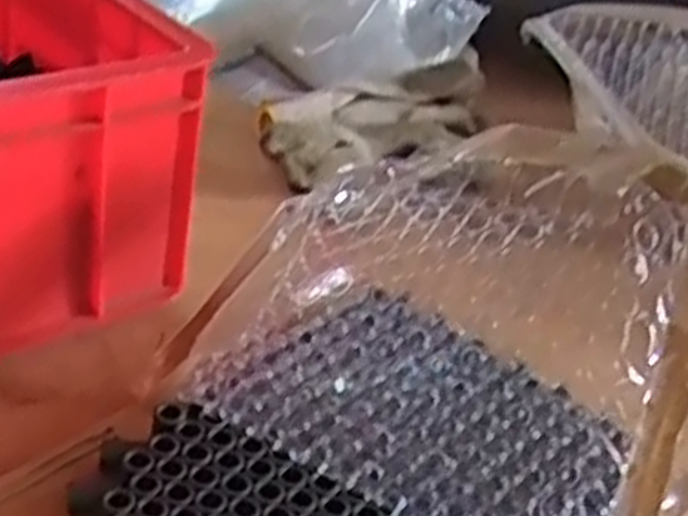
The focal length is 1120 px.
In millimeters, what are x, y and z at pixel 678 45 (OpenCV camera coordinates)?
(294, -187, 1002)

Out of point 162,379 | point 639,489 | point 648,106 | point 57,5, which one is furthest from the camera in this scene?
point 648,106

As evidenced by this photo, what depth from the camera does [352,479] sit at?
475 mm

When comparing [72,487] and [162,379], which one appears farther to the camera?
[162,379]

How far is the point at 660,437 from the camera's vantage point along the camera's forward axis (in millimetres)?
447

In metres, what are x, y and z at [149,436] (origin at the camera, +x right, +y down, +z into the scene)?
(-0.088, 0.080, 0.501)

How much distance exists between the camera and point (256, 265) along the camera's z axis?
553mm

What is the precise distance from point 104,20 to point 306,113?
8.49 inches

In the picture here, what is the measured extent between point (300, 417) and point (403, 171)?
12.4cm

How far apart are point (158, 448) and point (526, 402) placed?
16.2cm

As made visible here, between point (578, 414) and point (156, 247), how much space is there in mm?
257

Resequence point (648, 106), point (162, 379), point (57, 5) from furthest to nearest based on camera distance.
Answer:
point (648, 106) > point (57, 5) > point (162, 379)

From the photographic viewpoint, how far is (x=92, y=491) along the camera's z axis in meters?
0.469

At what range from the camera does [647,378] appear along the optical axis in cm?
44.1

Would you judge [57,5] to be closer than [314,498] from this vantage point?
No

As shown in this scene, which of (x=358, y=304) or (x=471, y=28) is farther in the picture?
(x=471, y=28)

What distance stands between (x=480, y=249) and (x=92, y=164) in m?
0.190

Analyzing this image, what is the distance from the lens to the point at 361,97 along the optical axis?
835mm

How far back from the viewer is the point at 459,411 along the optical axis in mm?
445

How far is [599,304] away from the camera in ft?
1.447

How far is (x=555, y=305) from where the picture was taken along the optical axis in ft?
1.449

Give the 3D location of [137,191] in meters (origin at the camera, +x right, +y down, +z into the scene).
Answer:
(-0.106, -0.034, 0.577)

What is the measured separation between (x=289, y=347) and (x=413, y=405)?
69mm
